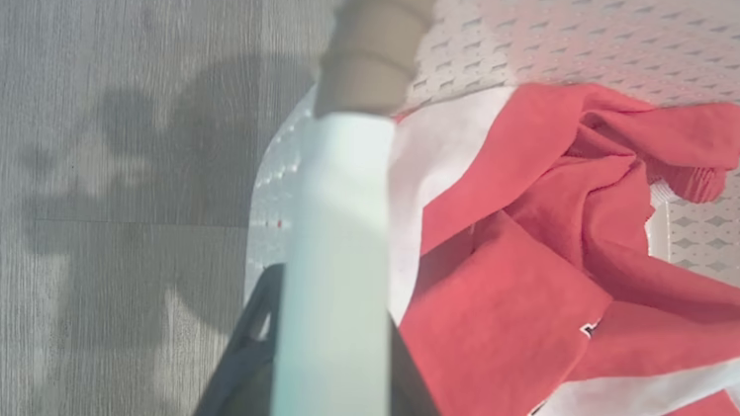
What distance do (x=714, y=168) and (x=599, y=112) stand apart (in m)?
0.066

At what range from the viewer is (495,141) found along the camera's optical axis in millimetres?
187

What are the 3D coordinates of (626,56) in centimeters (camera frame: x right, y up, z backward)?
(9.5, 5.7, -18.9)

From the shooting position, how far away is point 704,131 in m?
0.221

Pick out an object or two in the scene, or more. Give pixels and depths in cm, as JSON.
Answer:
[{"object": "garment", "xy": [572, 298], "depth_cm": 17.2}]

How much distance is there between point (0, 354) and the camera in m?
0.362

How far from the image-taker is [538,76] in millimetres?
196

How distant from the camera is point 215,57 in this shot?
17.02 inches

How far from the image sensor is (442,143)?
180mm

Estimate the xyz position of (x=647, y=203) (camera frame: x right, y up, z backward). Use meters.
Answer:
(0.116, 0.002, -0.212)

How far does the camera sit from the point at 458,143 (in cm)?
18.2

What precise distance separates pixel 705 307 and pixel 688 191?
0.091 meters

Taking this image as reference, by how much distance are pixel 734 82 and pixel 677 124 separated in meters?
0.026

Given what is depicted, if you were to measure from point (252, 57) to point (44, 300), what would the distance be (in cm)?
27.8

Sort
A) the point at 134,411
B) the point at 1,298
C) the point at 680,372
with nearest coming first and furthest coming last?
the point at 680,372, the point at 1,298, the point at 134,411

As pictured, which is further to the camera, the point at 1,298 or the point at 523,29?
the point at 1,298

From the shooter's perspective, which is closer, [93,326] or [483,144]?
[483,144]

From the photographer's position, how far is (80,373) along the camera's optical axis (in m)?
0.384
